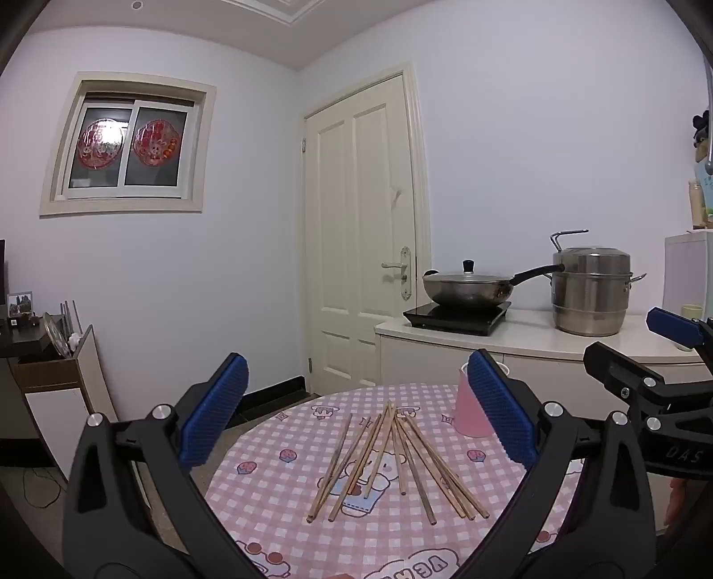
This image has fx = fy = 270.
> is the surface at x=275, y=226 nearer to camera compared to the closed cream door at x=361, y=232
True or false?
false
> Does the surface at x=489, y=403 lie beyond 0.07 m of the camera? True or false?
true
> In terms of distance to the camera, which is greater: the surface at x=384, y=423 or the surface at x=151, y=206?
the surface at x=151, y=206
